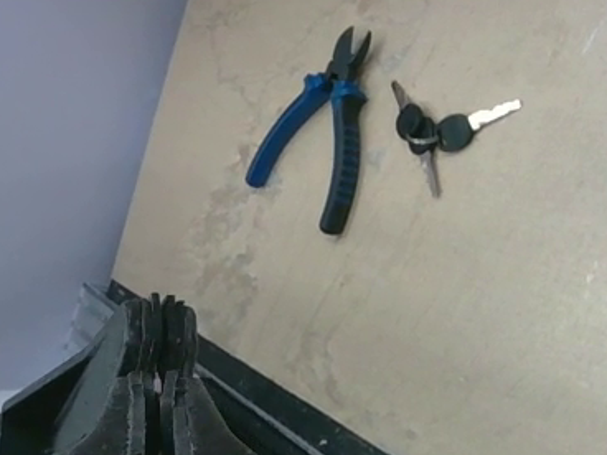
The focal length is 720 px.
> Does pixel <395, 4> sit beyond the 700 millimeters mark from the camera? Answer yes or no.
No
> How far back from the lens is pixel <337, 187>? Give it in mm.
519 millimeters
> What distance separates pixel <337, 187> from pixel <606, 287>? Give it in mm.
192 millimeters
